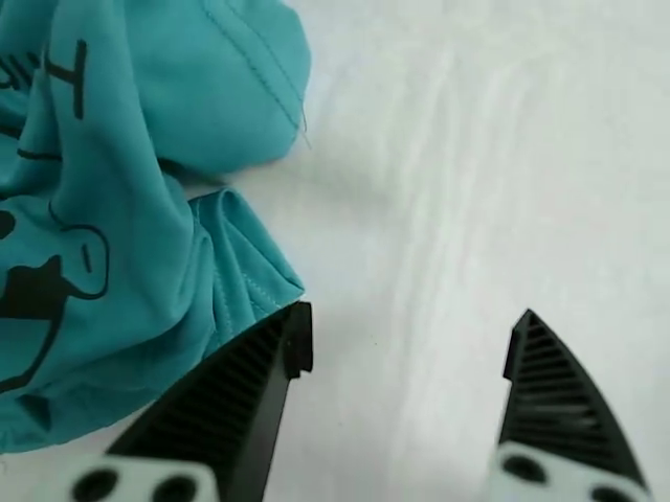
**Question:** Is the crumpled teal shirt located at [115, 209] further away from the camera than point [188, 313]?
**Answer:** no

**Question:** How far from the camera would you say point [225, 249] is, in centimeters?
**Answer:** around 16.3 cm

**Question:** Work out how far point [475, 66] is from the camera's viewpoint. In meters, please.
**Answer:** around 0.151 m

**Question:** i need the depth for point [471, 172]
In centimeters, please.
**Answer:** around 16.0 cm

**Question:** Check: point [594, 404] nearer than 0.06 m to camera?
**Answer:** no

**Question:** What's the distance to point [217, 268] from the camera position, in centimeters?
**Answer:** around 16.6 cm

